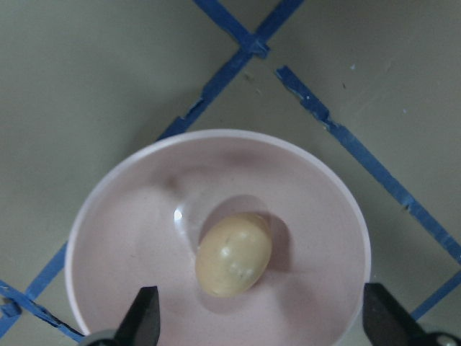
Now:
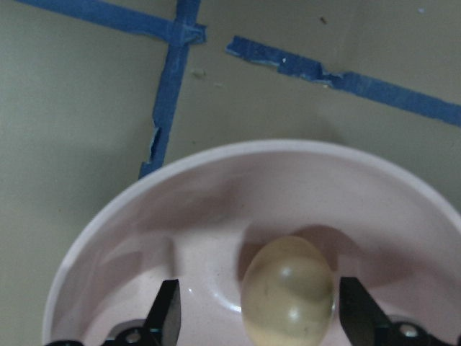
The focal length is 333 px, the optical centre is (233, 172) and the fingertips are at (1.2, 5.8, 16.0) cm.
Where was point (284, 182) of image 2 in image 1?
[268, 176]
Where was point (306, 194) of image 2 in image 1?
[278, 191]
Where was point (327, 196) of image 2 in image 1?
[291, 198]
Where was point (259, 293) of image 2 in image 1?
[221, 240]
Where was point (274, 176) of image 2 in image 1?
[264, 169]
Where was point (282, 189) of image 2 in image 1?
[264, 180]
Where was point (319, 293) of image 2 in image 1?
[258, 258]
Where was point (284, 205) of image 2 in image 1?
[260, 192]
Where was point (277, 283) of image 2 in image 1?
[237, 239]
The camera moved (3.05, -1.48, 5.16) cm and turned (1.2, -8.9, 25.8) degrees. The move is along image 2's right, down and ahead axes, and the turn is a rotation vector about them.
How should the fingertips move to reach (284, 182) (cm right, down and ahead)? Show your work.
In image 1: (268, 176)
Lens distortion: small
With the camera's turn undone = (268, 176) rotated by (-1.2, 8.9, -25.8) degrees = (320, 155)
Disparity in x = 320 − 284 = 36 px
Pixels from centre = 320 − 233 = 87 px
Depth = (focal length × move right − pixels from centre × move ahead) / disparity = (333 × 3.05 − 87 × 5.16) / 36 = (1015.65 − 448.92) / 36 = 566.73 / 36 = 15.7 cm
Right of the camera = (x − centre x) × depth / focal length = (284 − 233) × 15.7 / 333 = 2.4 cm
Down from the camera = (y − centre y) × depth / focal length = (182 − 172) × 15.7 / 333 = 0.5 cm
Offset = (right, down, depth) − fingertips = (2.4, 0.5, 15.7) − (1.2, 5.8, 16.0) = (1.2, -5.3, -0.3) cm
Between the fingers? no
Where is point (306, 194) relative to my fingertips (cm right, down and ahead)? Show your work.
In image 1: (278, 191)
Lens distortion: small
With the camera's turn undone = (278, 191) rotated by (-1.2, 8.9, -25.8) degrees = (336, 165)
Disparity in x = 336 − 306 = 30 px
Pixels from centre = 336 − 233 = 103 px
Depth = (focal length × move right − pixels from centre × move ahead) / disparity = (333 × 3.05 − 103 × 5.16) / 30 = (1015.65 − 531.48) / 30 = 484.17 / 30 = 16.1 cm
Right of the camera = (x − centre x) × depth / focal length = (306 − 233) × 16.1 / 333 = 3.5 cm
Down from the camera = (y − centre y) × depth / focal length = (194 − 172) × 16.1 / 333 = 1.1 cm
Offset = (right, down, depth) − fingertips = (3.5, 1.1, 16.1) − (1.2, 5.8, 16.0) = (2.3, -4.7, 0.1) cm
Between the fingers? no
